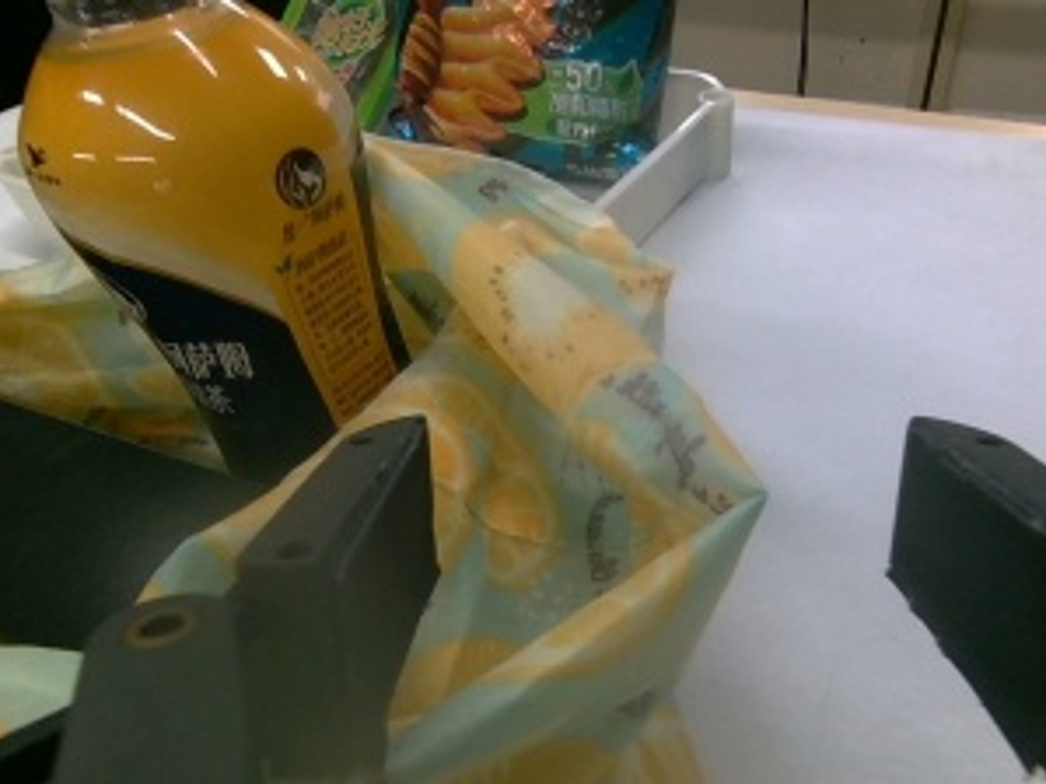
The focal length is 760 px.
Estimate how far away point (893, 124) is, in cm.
38.1
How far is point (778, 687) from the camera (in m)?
0.181
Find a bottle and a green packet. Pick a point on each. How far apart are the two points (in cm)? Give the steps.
Bottle: pixel (187, 131), depth ≈ 12.7 cm
Green packet: pixel (523, 78), depth ≈ 32.1 cm
Offset across the image ≈ 10.3 cm
Depth offset = 32.1 - 12.7 = 19.4 cm
Total distance = √(offset across the image² + depth offset²) = √(10.3² + 19.4²) = 22.0 cm
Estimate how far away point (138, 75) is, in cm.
12.6
